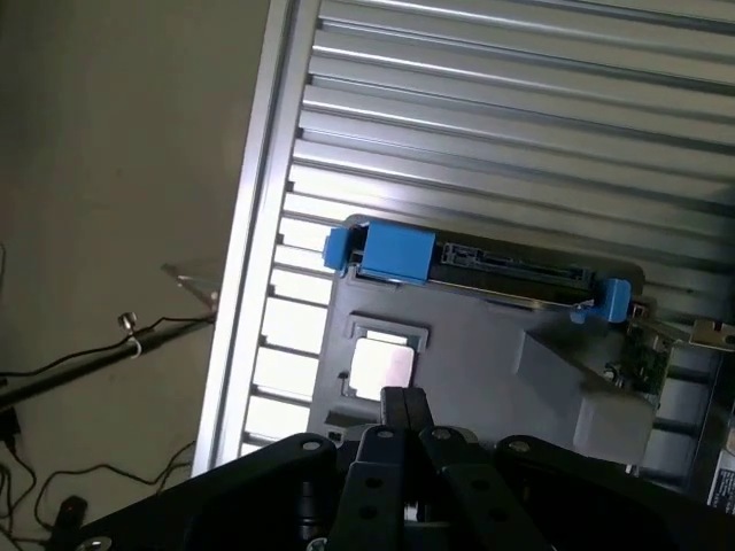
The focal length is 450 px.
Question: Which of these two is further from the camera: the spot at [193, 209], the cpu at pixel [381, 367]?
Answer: the spot at [193, 209]

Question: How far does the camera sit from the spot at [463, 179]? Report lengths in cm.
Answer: 32.8 cm

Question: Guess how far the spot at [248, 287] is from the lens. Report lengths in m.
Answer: 0.348 m

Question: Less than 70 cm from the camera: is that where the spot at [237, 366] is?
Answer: yep

